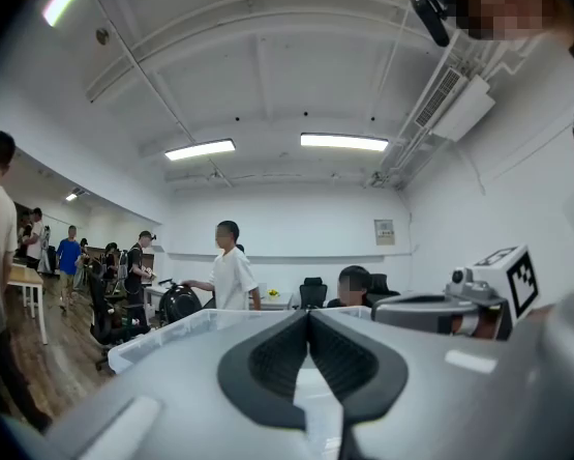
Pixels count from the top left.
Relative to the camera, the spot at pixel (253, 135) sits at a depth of 239.5 centimeters.
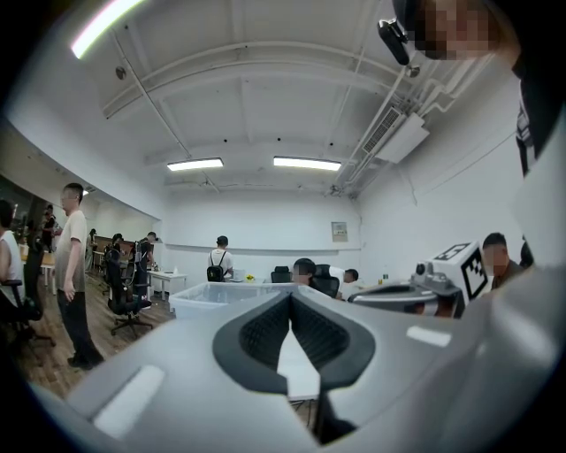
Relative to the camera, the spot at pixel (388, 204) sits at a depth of 237.2 centimeters.
